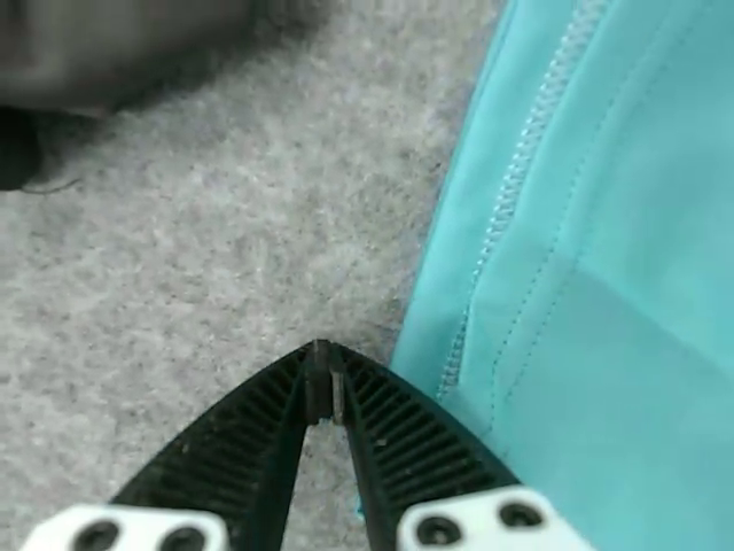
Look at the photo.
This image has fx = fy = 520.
**I'd like the distance from the camera to the teal shirt seen at (596,230). Use a full sentence.**
Seen from the camera, the teal shirt seen at (596,230) lies at a depth of 11.5 centimeters.

**I'd like the distance from the camera to pixel (474,273). Use a full sentence.**
Seen from the camera, pixel (474,273) lies at a depth of 11.6 centimeters.

**I'd like the distance from the camera to pixel (243,66). Use a full sentence.**
Seen from the camera, pixel (243,66) lies at a depth of 11.1 centimeters.

**I'd like the distance from the camera to pixel (545,385). Use a full sentence.**
Seen from the camera, pixel (545,385) lies at a depth of 12.2 centimeters.

**I'd like the distance from the camera to pixel (393,48). Use a full sentence.**
Seen from the camera, pixel (393,48) lies at a depth of 11.0 centimeters.

**I'd like the distance from the camera to pixel (661,232). Use a full sentence.**
Seen from the camera, pixel (661,232) lies at a depth of 11.5 centimeters.

**Give an estimate of the distance between the teal shirt seen at (596,230) and pixel (259,147). Use a full sentence.**
Between the teal shirt seen at (596,230) and pixel (259,147), the distance is 7.6 centimeters.

**Pixel (639,239) and pixel (545,385): distance? Use a full sentence.**
The Euclidean distance from pixel (639,239) to pixel (545,385) measures 3.9 centimeters.

